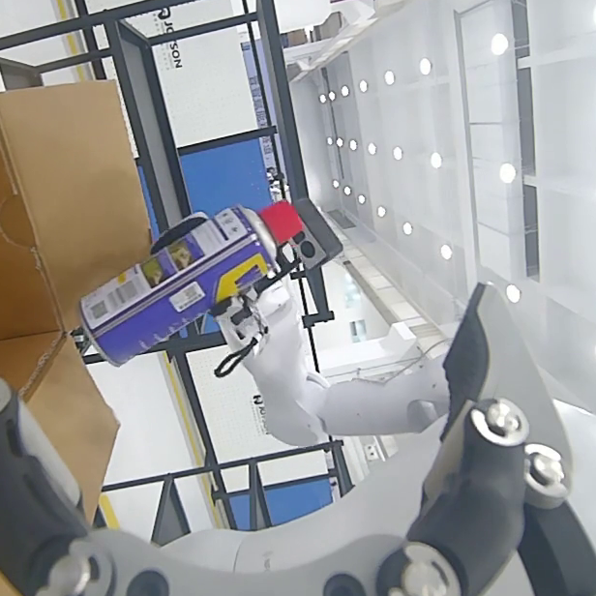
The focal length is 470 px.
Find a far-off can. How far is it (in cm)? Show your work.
Pixel: (217, 258)
Edges: (167, 236), (214, 305)
Span in pixels = √((214 - 167)² + (305 - 236)²) = 83 px
Physical span ≈ 6.9 cm
Distance = focal length · physical span / span in pixels = 470 · 6.9 / 83 = 39.1 cm
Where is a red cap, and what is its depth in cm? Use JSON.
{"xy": [281, 216], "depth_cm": 39.5}
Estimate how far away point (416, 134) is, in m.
6.887
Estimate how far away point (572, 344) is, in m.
5.400
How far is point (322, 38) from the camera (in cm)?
724.4
